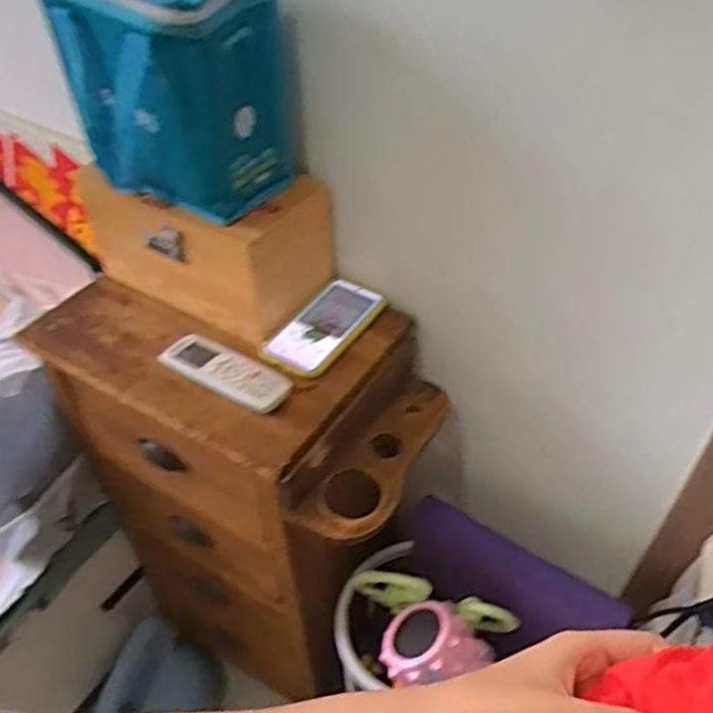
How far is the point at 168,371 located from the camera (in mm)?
825

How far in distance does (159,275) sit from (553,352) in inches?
20.74

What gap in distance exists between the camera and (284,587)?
98.2cm

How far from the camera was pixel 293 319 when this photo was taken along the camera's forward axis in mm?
875

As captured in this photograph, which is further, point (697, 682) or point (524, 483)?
point (524, 483)

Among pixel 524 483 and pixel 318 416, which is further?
pixel 524 483

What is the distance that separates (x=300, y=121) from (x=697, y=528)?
67.6 centimetres

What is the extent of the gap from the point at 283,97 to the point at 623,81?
0.36 metres

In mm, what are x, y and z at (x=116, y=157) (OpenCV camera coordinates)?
(-268, -221, 814)

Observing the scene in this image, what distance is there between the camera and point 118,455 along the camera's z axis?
3.137ft

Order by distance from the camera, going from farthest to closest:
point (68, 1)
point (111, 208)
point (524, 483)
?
point (524, 483)
point (111, 208)
point (68, 1)

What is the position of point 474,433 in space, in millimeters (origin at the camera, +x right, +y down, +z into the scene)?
(175, 115, 1003)

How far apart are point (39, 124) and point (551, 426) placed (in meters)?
0.95

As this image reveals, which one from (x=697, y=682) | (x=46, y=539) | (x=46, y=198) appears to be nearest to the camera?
(x=697, y=682)

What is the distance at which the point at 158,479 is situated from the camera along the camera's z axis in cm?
93.9

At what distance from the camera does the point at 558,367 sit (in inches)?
36.57

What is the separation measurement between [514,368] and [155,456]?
50.6 cm

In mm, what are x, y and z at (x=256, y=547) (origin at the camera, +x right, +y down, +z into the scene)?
(-137, 263, 944)

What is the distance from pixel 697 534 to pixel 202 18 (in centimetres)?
77.3

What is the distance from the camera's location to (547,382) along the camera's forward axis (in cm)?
93.7

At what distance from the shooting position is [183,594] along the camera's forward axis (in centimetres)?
124.9

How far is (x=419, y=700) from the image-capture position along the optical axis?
0.963 ft
